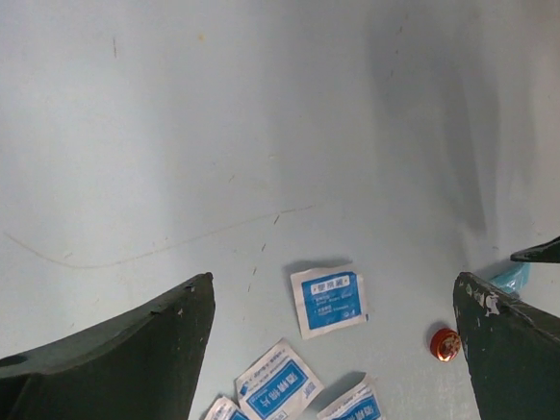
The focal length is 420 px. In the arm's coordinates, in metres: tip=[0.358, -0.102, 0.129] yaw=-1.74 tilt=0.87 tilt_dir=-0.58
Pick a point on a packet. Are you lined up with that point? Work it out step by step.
Packet: at (355, 418)
Spot straight below the gripper: (252, 245)
Gap right in the picture ≈ 0.071 m
Gap up in the picture ≈ -0.133 m
Picture right, in the arm's axes = (cos(yaw), sin(yaw)) = (cos(-1.74), sin(-1.74)) = (-0.168, -0.986)
Picture up, in the arm's axes = (-sin(yaw), cos(yaw)) = (0.986, -0.168)
Move = gap right × picture right + gap up × picture up = 0.071 × (-0.168, -0.986) + (-0.133) × (0.986, -0.168) = (-0.143, -0.048) m
New position = tip + move = (0.358, -0.102) + (-0.143, -0.048) = (0.215, -0.150) m
Distance to move = √((-0.143)² + (-0.048)²) = 0.151 m
Lined up (within 0.02 m)? 0.151 ≥ 0.02, so no
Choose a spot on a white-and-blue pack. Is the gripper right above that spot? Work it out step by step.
White-and-blue pack: at (329, 288)
Spot straight below the gripper: (252, 245)
Gap right in the picture ≈ 0.050 m
Gap up in the picture ≈ -0.033 m
Picture right, in the arm's axes = (cos(yaw), sin(yaw)) = (cos(-1.74), sin(-1.74)) = (-0.168, -0.986)
Picture up, in the arm's axes = (-sin(yaw), cos(yaw)) = (0.986, -0.168)
Move = gap right × picture right + gap up × picture up = 0.050 × (-0.168, -0.986) + (-0.033) × (0.986, -0.168) = (-0.041, -0.044) m
New position = tip + move = (0.358, -0.102) + (-0.041, -0.044) = (0.317, -0.146) m
Distance to move = √((-0.041)² + (-0.044)²) = 0.060 m
Lined up (within 0.02 m)? 0.060 ≥ 0.02, so no
